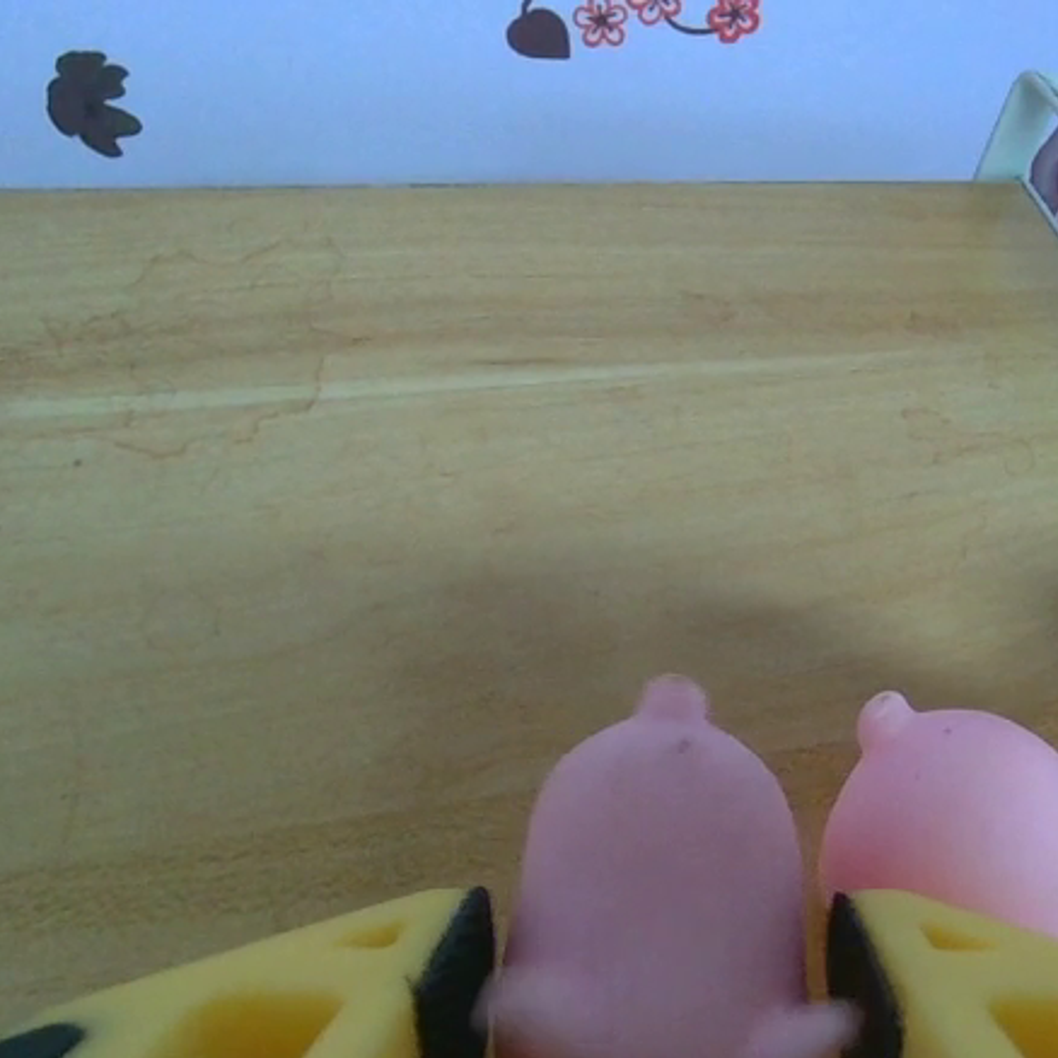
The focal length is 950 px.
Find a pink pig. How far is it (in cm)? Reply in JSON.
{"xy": [648, 1013], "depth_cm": 7.5}
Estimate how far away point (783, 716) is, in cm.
12.7
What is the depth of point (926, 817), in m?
0.097
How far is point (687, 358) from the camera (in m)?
0.163
